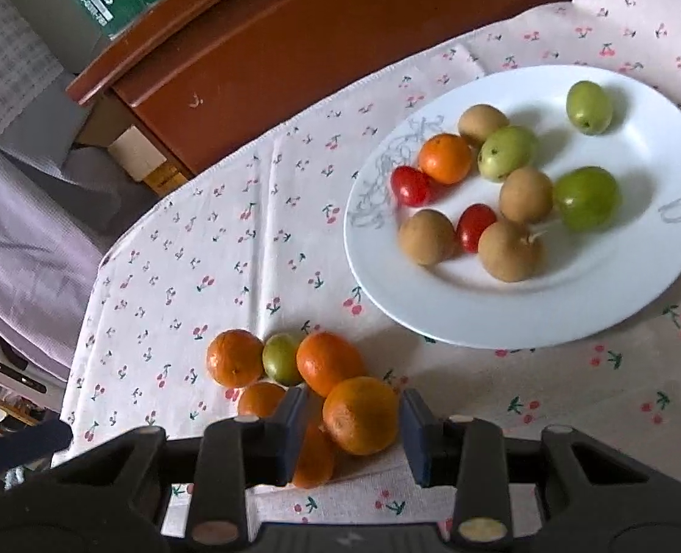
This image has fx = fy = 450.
nearer of the surface at 419,287 and the white plate near 653,285: the white plate near 653,285
depth reading for the surface at 631,358: 15 cm
the surface at 627,134 z distance from camera: 21 cm
the surface at 427,542 distance from lens: 5 cm
distance from camera to the surface at 384,449: 18 cm
depth at the surface at 36,166: 50 cm
viewer distance to the surface at 3,119: 47 cm
